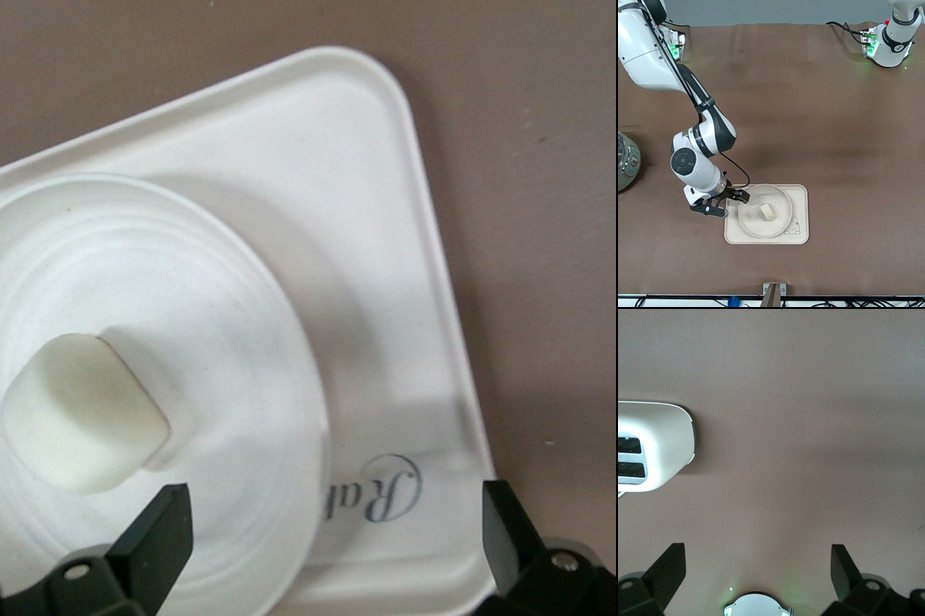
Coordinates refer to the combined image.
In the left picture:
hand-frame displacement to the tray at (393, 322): Right by 0.02 m / up by 0.05 m / forward by 0.04 m
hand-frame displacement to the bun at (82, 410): Left by 0.10 m / up by 0.02 m / forward by 0.02 m
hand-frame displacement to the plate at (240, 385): Left by 0.04 m / up by 0.02 m / forward by 0.05 m
